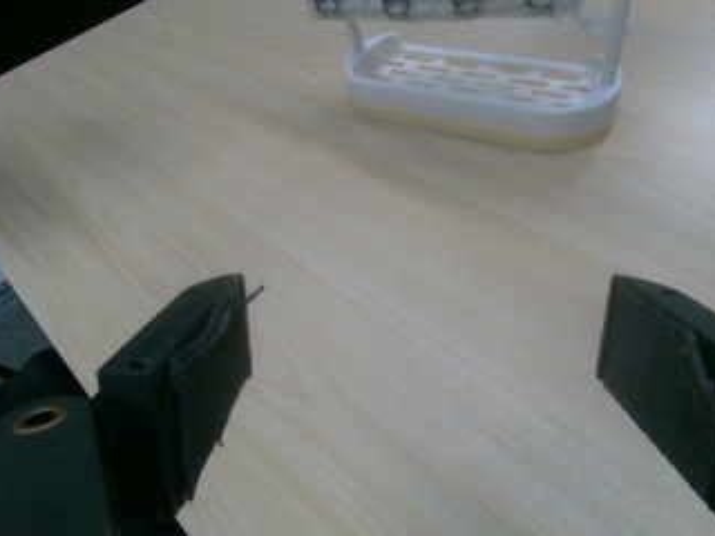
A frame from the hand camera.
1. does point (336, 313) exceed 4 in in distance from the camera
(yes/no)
Yes.
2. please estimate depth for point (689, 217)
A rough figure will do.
The distance from the camera to point (689, 217) is 8 in.
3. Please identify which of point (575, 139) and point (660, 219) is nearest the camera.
Of point (660, 219) and point (575, 139), the one nearer the lens is point (660, 219).
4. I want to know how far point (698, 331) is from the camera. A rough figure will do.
The camera's distance to point (698, 331) comes out to 3 in.
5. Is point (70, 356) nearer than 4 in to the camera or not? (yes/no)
No.
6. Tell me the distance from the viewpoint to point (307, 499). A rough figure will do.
From where the picture was taken, point (307, 499) is about 7 in away.
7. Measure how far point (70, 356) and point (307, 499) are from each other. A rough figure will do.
Taking depth into account, point (70, 356) and point (307, 499) are 6 in apart.
